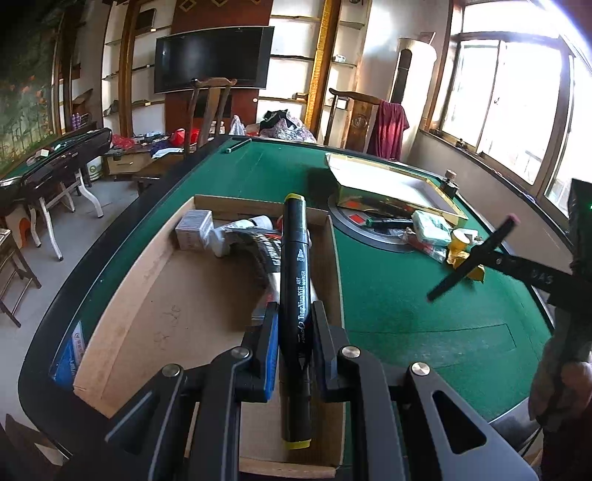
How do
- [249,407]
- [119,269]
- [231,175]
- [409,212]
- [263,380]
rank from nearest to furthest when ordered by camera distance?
1. [263,380]
2. [249,407]
3. [119,269]
4. [409,212]
5. [231,175]

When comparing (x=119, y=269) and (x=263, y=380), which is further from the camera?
(x=119, y=269)

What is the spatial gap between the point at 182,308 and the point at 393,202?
0.380m

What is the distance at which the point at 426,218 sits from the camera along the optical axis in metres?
0.338

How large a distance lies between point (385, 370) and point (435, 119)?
2371mm

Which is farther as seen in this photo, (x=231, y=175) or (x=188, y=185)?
(x=231, y=175)

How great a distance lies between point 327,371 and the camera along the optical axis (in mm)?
71

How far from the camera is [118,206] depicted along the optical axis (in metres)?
1.556

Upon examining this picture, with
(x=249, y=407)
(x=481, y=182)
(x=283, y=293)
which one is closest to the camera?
(x=283, y=293)

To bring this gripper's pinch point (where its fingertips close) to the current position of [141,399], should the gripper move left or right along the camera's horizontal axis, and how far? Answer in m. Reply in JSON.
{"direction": "left", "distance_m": 0.050}

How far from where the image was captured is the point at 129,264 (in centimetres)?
23.5

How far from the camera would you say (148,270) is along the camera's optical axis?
0.212m

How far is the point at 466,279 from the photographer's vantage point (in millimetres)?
302

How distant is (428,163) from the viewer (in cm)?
167.5

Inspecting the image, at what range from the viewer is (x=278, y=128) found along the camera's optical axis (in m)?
1.756

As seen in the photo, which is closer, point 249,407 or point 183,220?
point 249,407

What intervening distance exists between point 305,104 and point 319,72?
1.231 feet

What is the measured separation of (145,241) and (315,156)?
535mm

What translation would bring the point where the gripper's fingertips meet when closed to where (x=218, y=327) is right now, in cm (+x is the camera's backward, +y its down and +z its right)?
(-6.4, 3.8, -7.0)

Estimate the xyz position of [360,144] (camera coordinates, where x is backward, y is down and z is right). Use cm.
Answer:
(-127.6, -65.6, 41.1)

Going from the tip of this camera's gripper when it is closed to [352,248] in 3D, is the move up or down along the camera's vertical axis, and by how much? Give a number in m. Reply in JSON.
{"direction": "up", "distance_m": 0.035}

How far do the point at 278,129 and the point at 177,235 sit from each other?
71.25 inches

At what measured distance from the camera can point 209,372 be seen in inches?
2.54

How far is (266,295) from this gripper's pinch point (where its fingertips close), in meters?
0.070

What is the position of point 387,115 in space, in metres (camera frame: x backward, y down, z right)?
(-1.110, -0.797, 0.552)

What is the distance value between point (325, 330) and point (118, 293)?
0.193 meters

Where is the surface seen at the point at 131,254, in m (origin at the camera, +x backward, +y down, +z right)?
(-0.248, 0.006, -0.219)
